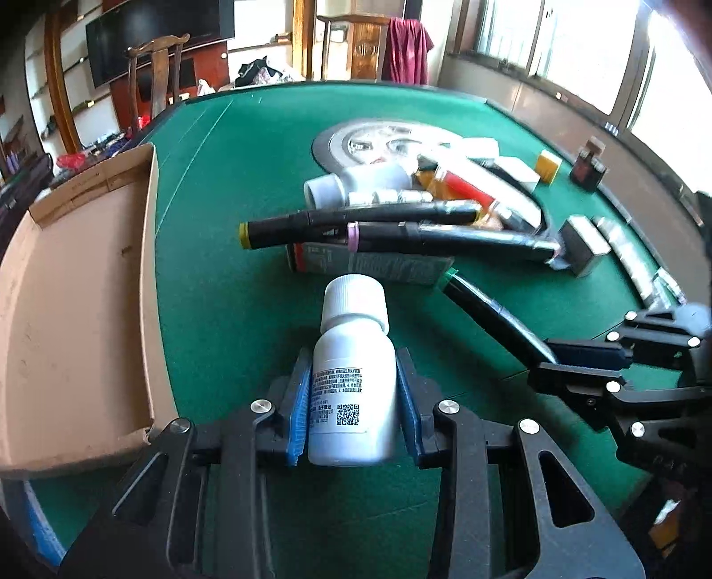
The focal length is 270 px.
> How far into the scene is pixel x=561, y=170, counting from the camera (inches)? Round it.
14 in
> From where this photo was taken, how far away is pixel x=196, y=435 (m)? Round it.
0.06 m
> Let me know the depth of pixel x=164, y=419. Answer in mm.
87 mm
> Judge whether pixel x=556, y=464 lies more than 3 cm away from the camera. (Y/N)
Y
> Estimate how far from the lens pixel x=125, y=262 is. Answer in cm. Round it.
16 cm
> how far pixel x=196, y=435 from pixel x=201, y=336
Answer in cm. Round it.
9 cm
